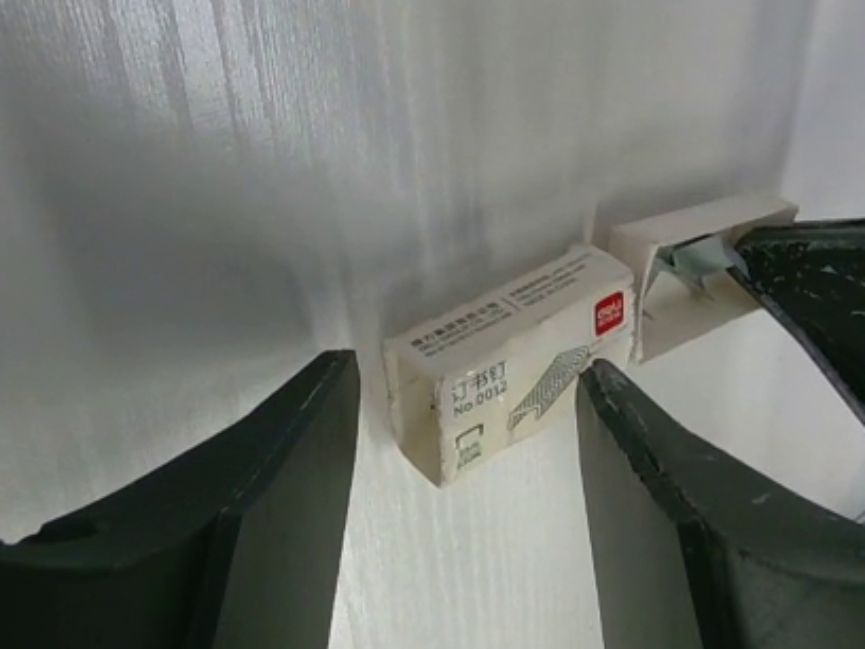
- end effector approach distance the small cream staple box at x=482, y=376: 0.2 in
